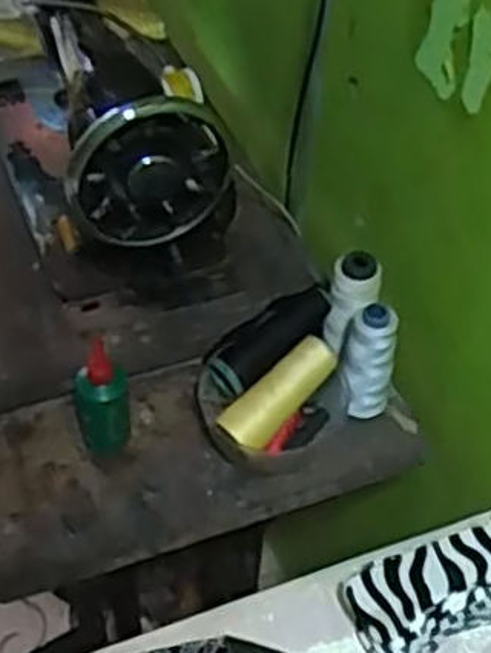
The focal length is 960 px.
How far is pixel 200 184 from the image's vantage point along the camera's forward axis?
32.16 inches

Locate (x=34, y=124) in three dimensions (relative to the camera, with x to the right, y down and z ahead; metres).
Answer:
(-0.233, -0.221, 1.072)

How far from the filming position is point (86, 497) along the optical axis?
77.1 cm

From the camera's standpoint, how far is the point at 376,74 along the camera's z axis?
89.2cm

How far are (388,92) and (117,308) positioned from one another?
318 mm

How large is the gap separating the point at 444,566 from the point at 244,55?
835 mm

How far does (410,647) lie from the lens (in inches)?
25.70

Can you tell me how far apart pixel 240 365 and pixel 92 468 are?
148 millimetres

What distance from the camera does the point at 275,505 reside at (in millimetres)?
788

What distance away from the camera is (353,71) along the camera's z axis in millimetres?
903

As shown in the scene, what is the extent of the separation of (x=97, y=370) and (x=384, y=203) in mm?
333

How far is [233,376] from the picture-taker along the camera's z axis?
0.782m

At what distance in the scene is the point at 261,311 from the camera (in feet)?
2.923

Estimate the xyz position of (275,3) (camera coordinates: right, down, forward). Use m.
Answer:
(0.037, -0.401, 1.227)

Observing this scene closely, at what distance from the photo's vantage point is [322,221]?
98.0cm

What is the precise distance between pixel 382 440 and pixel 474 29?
0.332 meters

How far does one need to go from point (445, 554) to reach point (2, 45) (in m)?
0.829

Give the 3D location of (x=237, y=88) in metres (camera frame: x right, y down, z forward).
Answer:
(-0.013, -0.332, 1.367)
